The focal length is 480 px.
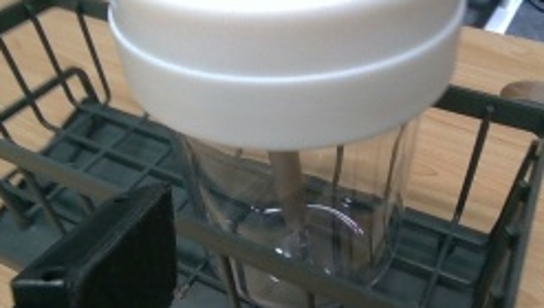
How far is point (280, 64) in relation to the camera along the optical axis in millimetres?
93

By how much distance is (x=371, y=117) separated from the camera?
0.326 feet

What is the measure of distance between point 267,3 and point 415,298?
136 millimetres

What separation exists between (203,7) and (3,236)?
0.204m

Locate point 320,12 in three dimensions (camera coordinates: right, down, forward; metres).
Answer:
(0.009, -0.025, 0.088)

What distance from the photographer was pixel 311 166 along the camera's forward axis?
0.371 feet

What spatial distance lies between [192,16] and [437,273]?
13.5cm

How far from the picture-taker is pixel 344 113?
97 millimetres

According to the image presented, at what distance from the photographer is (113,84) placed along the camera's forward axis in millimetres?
367

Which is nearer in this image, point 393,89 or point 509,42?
point 393,89

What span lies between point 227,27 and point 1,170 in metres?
0.262

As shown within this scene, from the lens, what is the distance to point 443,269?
0.185 meters

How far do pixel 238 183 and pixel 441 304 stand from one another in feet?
0.350

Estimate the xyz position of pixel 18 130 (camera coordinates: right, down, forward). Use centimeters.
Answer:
(-16.5, -1.4, 33.1)

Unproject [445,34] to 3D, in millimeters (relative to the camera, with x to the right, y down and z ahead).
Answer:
(37, -26, 101)

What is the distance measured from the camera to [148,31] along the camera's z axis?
10.0cm

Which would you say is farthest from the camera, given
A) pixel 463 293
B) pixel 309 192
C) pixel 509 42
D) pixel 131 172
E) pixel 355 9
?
pixel 509 42

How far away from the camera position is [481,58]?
1.205ft

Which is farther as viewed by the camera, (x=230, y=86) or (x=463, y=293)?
(x=463, y=293)

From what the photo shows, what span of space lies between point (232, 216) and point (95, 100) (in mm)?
183

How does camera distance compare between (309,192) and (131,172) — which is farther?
(131,172)

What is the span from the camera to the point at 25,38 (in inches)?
16.95

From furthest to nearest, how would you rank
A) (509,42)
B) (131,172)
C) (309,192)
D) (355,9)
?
(509,42) > (131,172) > (309,192) > (355,9)
